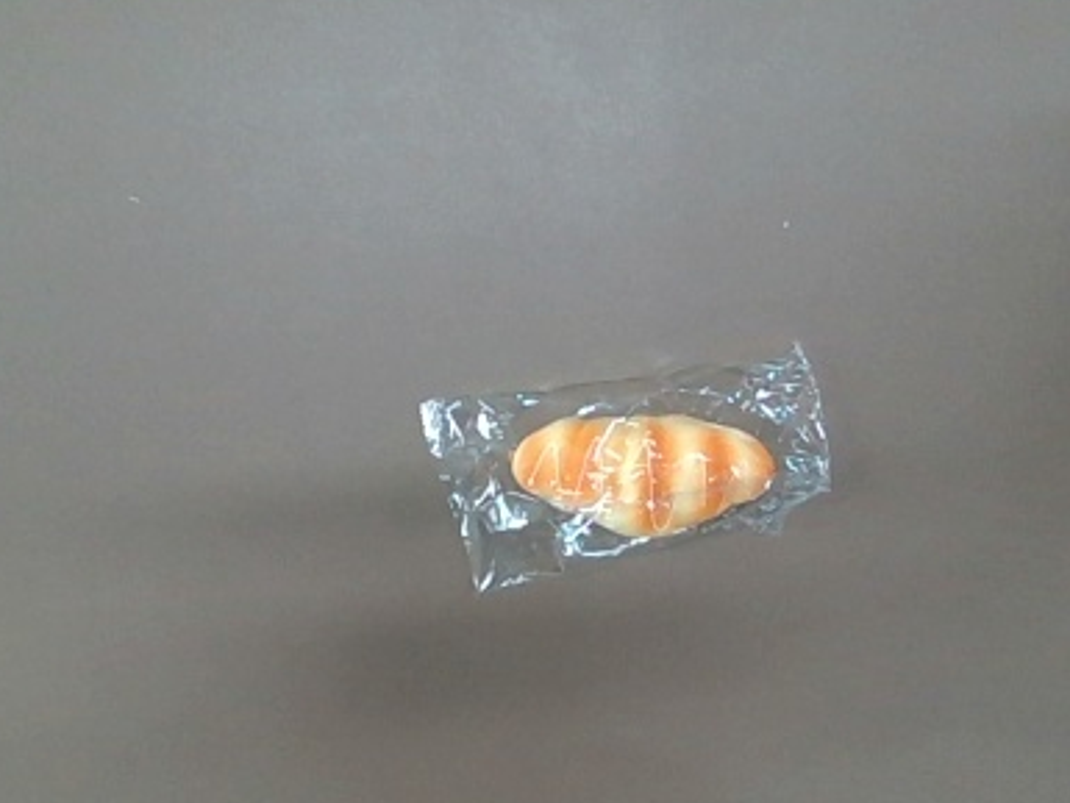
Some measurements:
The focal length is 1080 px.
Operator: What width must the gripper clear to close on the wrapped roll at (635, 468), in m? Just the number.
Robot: 0.088
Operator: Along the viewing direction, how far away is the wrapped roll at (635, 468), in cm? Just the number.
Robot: 55.6
